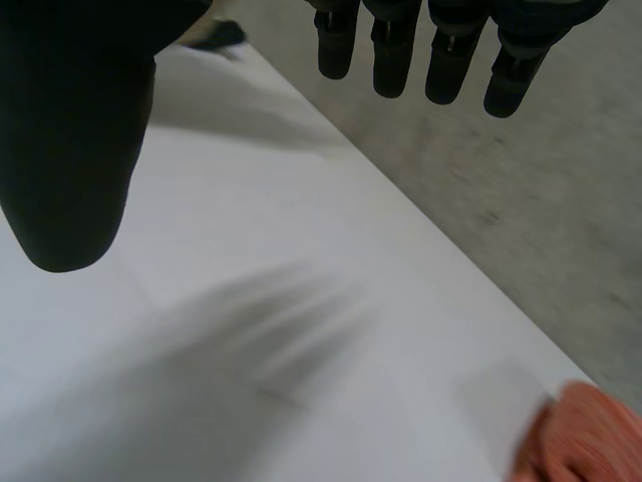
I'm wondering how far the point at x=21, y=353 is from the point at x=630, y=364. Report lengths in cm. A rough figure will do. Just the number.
71
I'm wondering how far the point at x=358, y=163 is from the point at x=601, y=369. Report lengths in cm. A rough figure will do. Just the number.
49
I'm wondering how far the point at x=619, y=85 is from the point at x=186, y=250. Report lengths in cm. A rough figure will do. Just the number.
59
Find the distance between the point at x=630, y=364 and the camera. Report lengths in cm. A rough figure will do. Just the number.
56
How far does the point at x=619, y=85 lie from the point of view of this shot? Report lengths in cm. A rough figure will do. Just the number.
53
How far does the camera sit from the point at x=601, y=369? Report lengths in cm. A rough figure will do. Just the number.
58
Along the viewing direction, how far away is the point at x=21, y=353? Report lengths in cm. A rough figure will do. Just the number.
18
